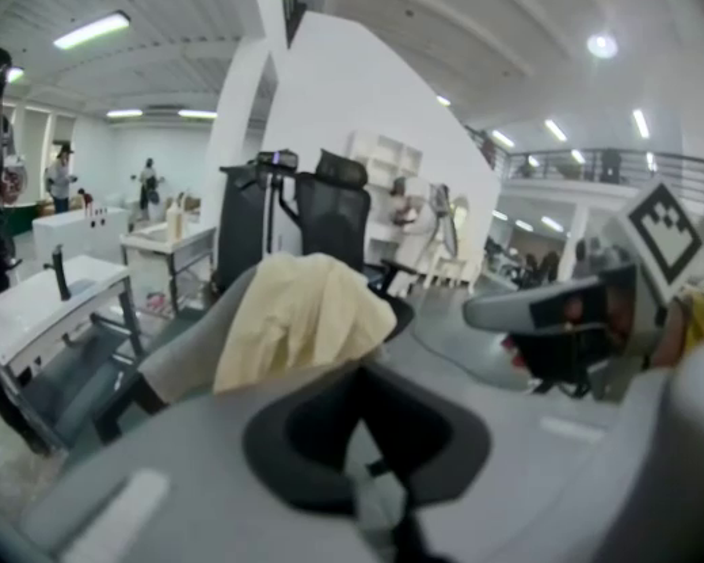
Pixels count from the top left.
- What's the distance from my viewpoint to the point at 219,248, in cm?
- 129.0 cm
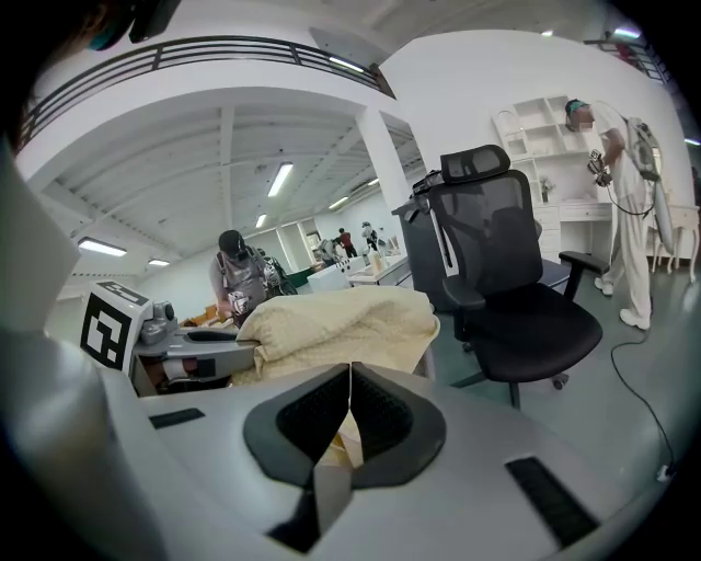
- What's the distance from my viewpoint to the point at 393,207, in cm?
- 177.4 cm
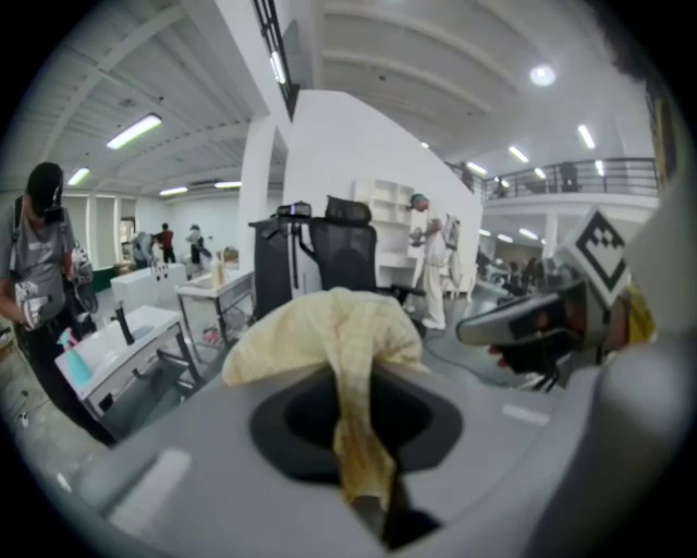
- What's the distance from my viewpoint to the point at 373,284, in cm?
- 109.3 cm
